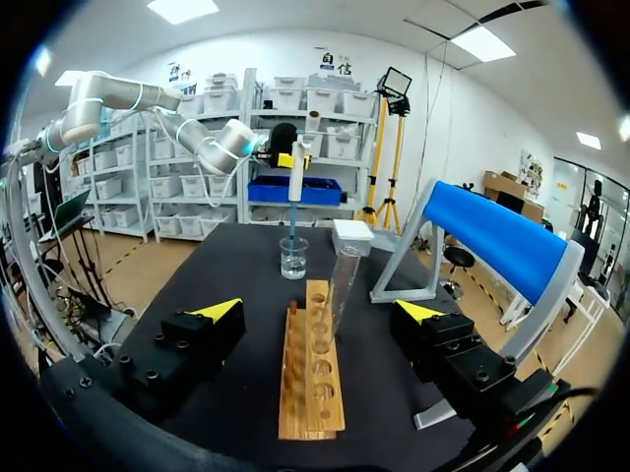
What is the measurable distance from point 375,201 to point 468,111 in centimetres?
203.0

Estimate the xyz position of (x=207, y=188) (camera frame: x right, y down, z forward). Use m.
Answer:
(-1.154, -0.434, 1.888)

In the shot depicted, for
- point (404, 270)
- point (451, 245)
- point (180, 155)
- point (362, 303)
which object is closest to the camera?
point (362, 303)

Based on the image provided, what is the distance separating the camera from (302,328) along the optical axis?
1.041 ft

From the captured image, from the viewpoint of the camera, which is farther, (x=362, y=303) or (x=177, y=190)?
(x=177, y=190)

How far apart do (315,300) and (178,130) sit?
2.193 ft

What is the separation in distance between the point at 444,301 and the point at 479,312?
1.552m

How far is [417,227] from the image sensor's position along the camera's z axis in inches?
13.78

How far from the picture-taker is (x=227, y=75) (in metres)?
1.425

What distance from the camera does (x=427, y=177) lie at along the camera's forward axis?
7.878ft

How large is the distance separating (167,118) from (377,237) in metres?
0.866

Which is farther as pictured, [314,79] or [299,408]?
[314,79]

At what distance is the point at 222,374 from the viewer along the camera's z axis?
227mm

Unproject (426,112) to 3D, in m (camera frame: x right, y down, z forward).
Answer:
(1.352, -1.486, 2.055)

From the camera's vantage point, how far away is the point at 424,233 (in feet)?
8.702

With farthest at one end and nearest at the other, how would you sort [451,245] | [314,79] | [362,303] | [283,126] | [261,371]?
[451,245], [314,79], [283,126], [362,303], [261,371]

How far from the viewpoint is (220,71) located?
5.671 feet

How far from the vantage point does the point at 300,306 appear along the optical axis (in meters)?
0.393

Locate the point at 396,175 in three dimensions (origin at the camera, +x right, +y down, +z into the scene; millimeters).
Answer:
(781, -559, 1962)

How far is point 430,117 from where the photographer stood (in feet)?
6.876

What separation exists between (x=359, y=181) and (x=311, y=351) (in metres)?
2.230

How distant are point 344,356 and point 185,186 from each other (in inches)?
84.57

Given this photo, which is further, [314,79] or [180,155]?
[314,79]
